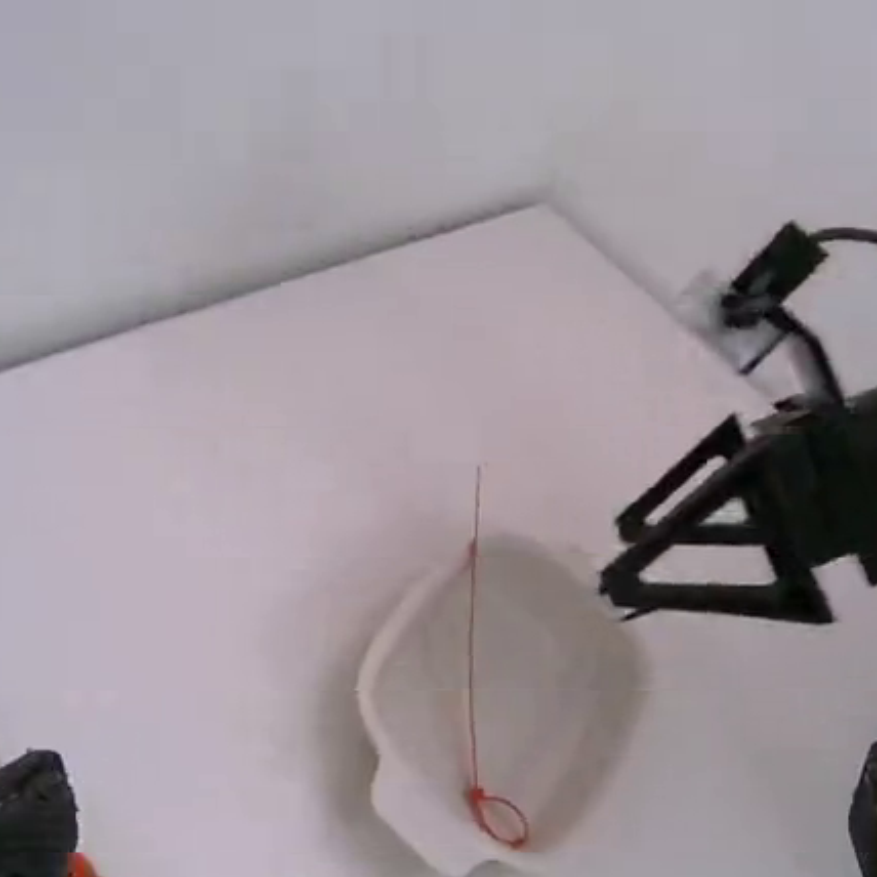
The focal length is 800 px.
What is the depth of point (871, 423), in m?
0.292
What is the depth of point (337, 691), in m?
0.412
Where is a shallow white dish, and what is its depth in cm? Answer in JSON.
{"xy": [560, 671], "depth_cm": 49.5}
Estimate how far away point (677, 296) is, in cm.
95.2
